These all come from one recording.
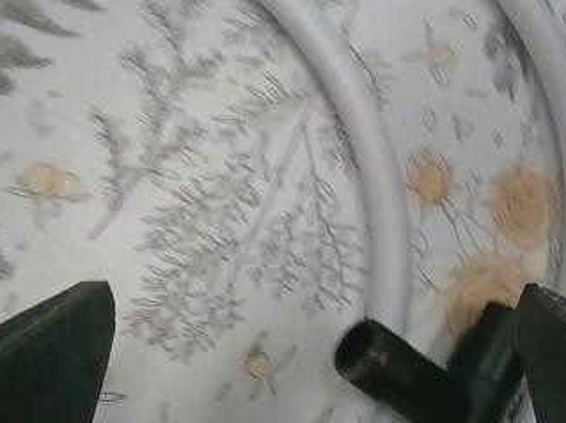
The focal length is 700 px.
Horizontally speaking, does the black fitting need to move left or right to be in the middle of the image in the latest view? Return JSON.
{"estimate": "left"}
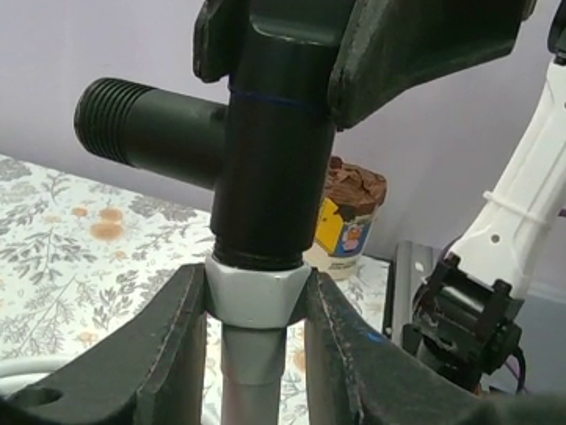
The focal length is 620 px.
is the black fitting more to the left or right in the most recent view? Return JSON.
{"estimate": "left"}
